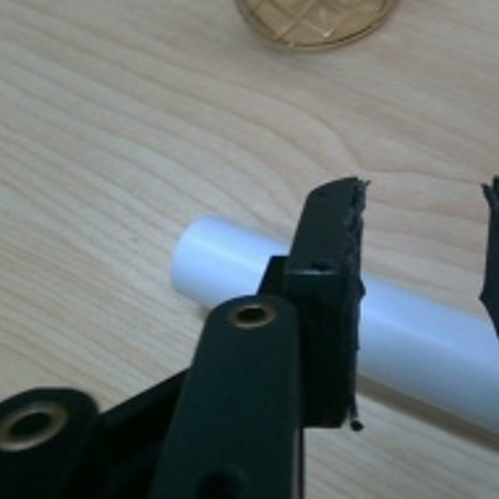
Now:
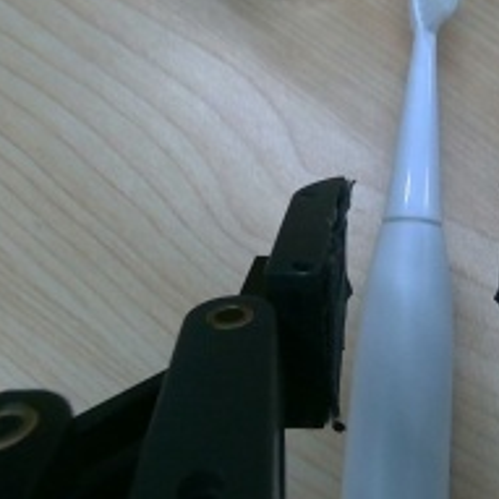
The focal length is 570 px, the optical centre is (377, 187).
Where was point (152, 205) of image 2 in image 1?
[233, 211]
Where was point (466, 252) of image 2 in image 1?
out of view
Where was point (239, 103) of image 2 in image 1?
[300, 128]
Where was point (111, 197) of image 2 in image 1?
[196, 210]
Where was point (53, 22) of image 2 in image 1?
[142, 92]
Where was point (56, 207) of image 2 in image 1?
[149, 224]
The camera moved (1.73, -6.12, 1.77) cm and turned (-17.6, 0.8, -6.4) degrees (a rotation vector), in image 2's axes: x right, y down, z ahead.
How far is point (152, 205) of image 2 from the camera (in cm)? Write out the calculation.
In image 1: (233, 211)
Lens distortion: small
Without the rotation = (233, 211) rotated by (17.6, -0.8, 6.4) degrees = (227, 15)
Shift in y = 15 − 205 = -190 px
Pixels from centre = 15 − 187 = -172 px
Depth = (focal length × move down − pixels from centre × move ahead) / shift = (570 × (-6.12) − (-172) × 1.77) / (-190) = (-3488.4 − (-304.44)) / (-190) = -3183.96 / (-190) = 16.8 cm
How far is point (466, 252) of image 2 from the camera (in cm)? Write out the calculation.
In image 1: out of view, so can't triangulate
Depth ≈ 15.8 cm
